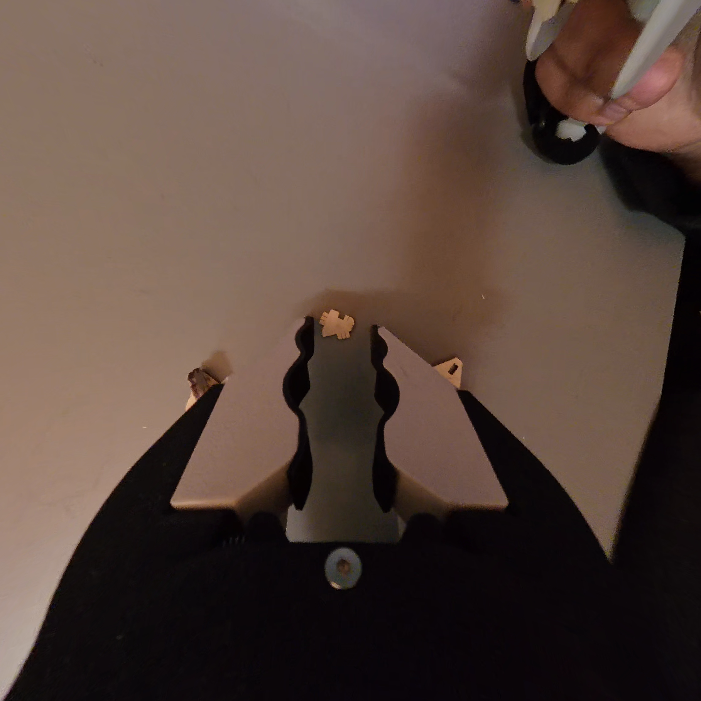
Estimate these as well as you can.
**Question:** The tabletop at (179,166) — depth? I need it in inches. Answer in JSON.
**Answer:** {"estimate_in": 5.8}

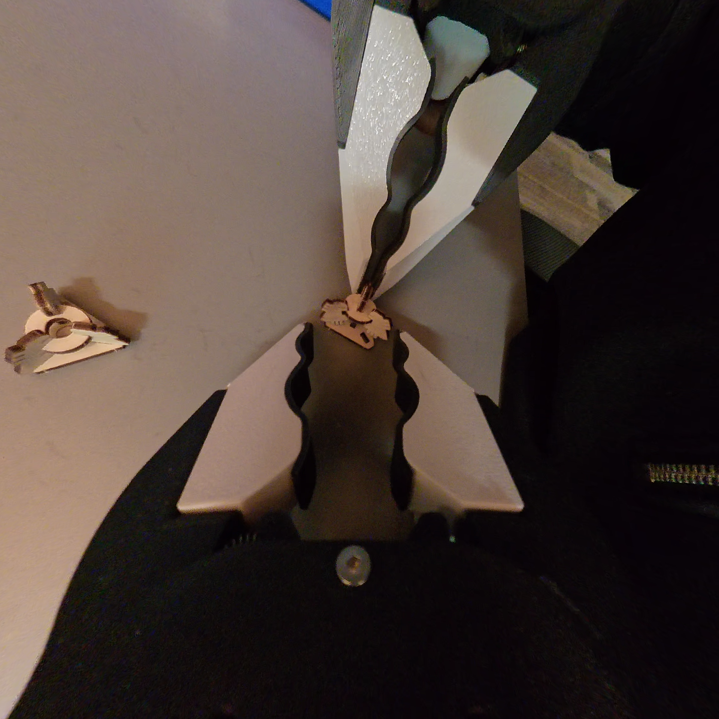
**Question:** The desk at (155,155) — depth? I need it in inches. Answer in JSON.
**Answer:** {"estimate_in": 5.8}

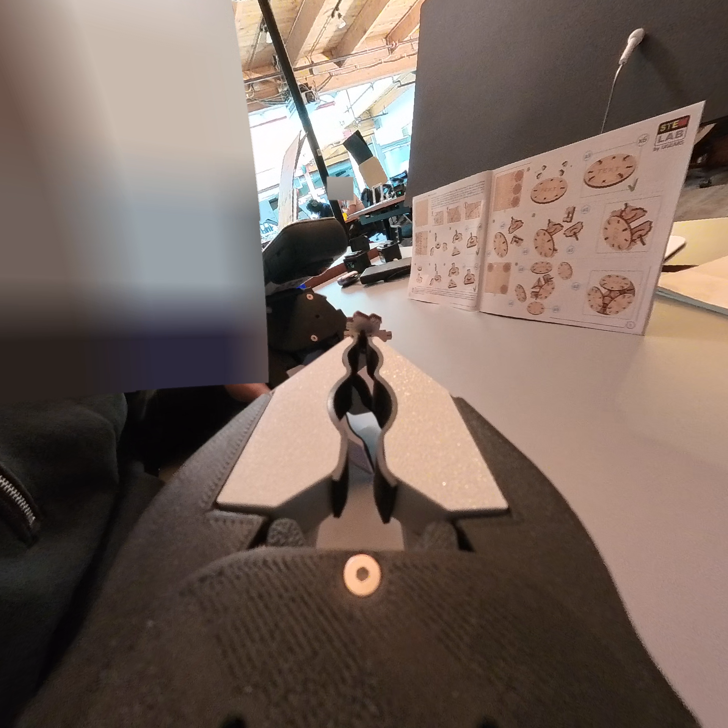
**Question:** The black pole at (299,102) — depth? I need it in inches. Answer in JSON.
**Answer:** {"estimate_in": 61.1}

